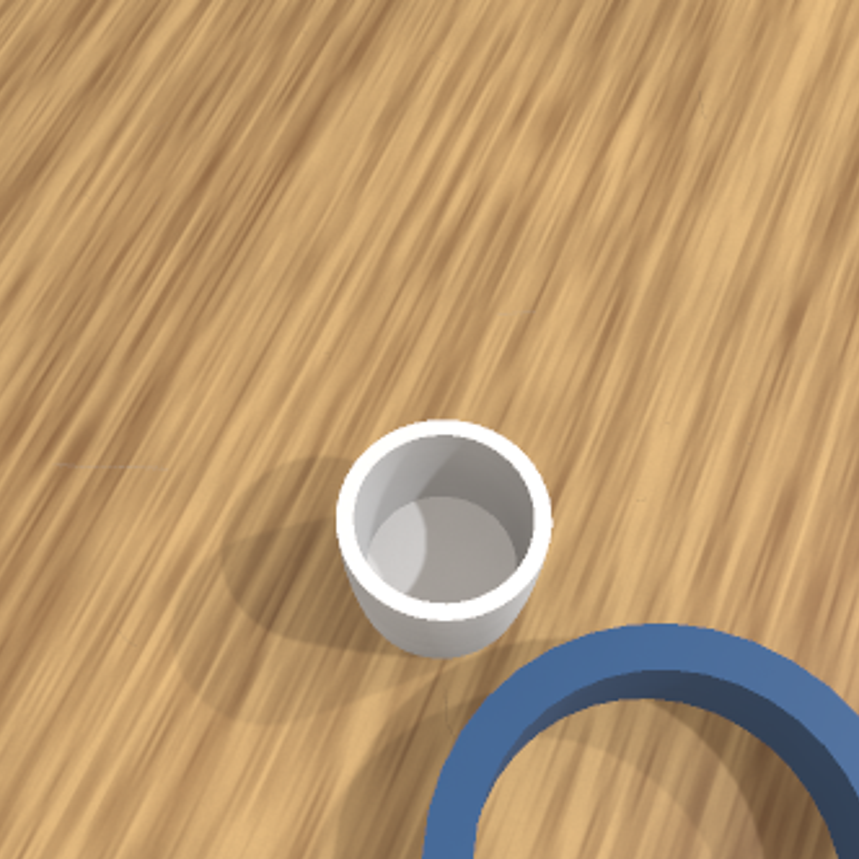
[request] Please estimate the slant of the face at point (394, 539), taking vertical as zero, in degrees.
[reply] 89
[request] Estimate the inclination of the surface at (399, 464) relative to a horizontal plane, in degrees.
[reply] 88
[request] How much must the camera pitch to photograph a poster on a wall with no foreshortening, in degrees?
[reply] 64
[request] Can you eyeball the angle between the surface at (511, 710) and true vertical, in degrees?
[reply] 90
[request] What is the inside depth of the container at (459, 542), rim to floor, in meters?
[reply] 0.029
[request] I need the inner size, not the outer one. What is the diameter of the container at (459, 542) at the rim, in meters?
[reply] 0.036
